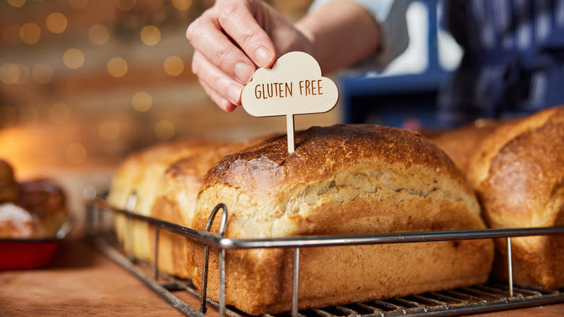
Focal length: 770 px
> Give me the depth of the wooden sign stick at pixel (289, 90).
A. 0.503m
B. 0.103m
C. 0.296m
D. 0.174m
A
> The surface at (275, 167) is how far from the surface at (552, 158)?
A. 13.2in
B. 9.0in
B
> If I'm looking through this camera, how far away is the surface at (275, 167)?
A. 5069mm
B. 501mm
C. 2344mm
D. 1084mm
B
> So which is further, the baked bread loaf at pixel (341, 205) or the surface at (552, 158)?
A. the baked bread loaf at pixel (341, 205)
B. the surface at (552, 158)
B
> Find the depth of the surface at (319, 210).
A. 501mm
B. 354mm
A
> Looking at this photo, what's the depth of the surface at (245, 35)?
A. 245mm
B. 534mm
B
